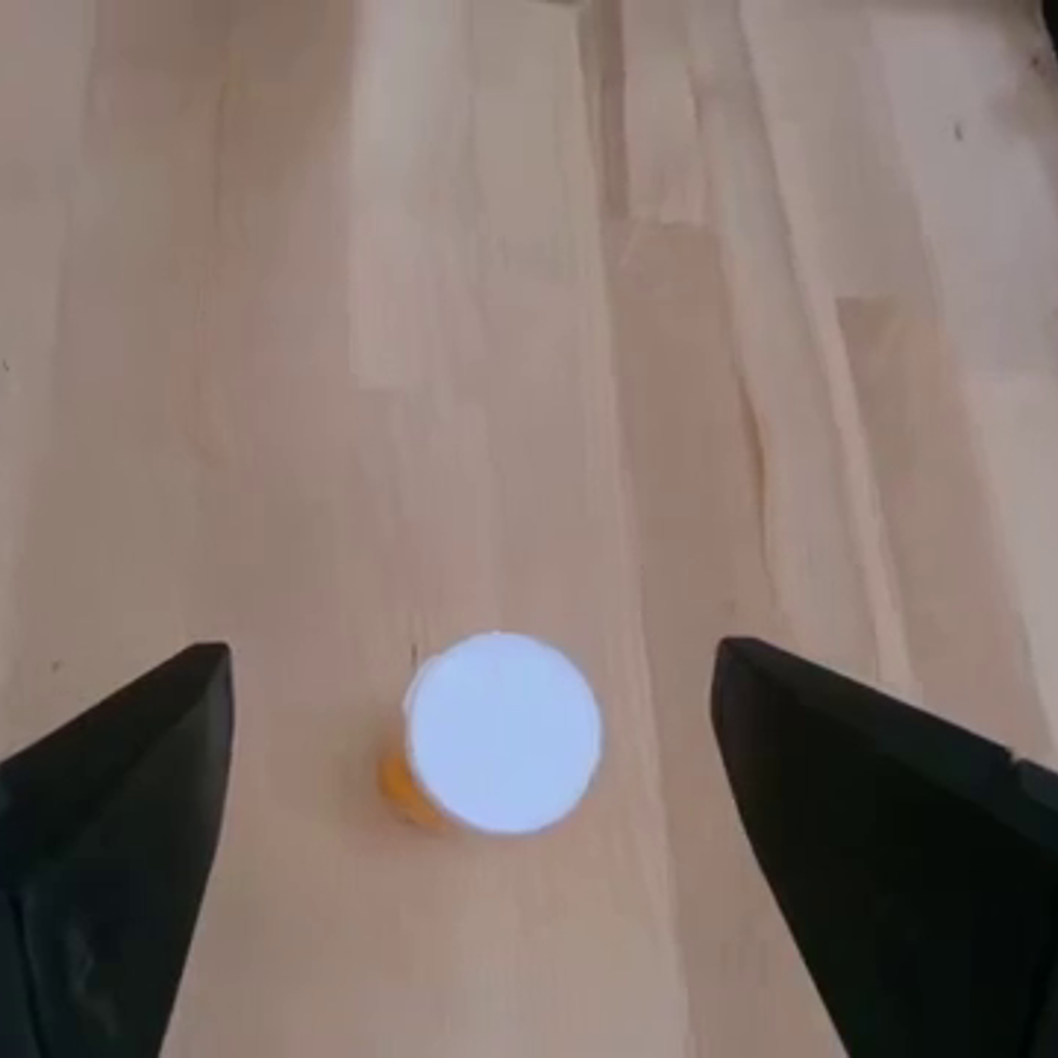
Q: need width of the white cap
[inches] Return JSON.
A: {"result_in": 2}
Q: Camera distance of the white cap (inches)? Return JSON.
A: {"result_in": 9}
